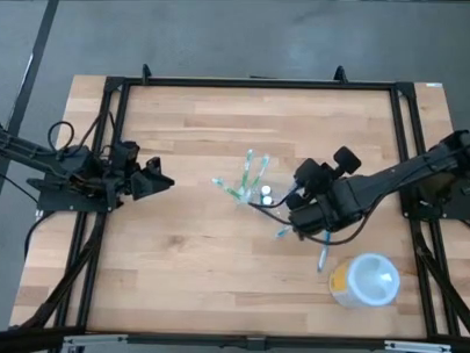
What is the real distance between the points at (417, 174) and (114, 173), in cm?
60.8
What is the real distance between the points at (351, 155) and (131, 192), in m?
0.473
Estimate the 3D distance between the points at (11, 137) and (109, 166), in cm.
23.2
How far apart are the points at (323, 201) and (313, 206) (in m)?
0.028
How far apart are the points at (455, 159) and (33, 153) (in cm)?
86.3
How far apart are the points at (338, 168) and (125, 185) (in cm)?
45.8
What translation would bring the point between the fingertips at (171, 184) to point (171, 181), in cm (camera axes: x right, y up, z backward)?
-0.2, 0.4, -0.9
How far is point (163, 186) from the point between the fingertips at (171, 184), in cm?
1.9
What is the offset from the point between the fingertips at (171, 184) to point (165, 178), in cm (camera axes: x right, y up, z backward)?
-1.5, 1.1, -1.2
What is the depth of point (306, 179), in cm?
77.9
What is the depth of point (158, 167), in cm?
88.7
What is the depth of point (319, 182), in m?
0.779
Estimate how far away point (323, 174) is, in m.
0.776
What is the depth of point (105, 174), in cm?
80.8
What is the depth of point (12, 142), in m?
0.822
